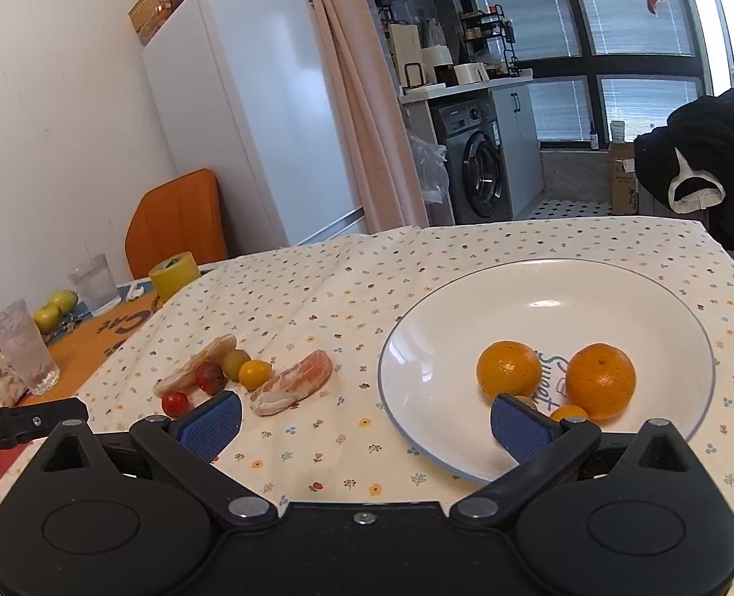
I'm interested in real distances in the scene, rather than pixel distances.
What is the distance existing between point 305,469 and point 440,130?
5.159 feet

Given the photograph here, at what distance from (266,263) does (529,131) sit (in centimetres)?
230.9

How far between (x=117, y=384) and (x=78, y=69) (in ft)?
4.242

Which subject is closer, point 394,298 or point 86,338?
point 394,298

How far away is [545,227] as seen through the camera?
0.435m

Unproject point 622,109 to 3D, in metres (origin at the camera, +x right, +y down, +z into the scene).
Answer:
(1.683, -1.247, 1.934)

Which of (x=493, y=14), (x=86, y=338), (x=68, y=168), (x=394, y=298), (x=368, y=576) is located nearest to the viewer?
(x=368, y=576)

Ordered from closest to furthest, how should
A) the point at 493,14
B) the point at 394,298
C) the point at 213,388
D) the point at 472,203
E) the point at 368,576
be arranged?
1. the point at 368,576
2. the point at 213,388
3. the point at 394,298
4. the point at 472,203
5. the point at 493,14

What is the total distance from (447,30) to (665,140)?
2.134 metres

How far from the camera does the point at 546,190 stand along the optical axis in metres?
2.499

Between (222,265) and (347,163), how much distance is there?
73.3 centimetres

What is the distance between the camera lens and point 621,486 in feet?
0.173

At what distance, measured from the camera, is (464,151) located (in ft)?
5.436

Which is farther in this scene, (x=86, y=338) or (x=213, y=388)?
(x=86, y=338)

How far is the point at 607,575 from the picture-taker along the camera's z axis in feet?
0.114

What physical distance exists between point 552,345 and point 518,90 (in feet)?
7.881

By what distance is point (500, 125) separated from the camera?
1.917 metres

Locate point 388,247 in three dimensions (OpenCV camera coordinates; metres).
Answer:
(0.027, -0.065, 0.498)

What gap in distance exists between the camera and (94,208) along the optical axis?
108.5 centimetres

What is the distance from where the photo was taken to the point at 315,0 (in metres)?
0.974

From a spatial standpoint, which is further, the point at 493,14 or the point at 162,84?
the point at 493,14

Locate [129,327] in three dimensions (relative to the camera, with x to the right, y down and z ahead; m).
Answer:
(-0.362, 0.044, 0.515)

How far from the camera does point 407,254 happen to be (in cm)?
46.4
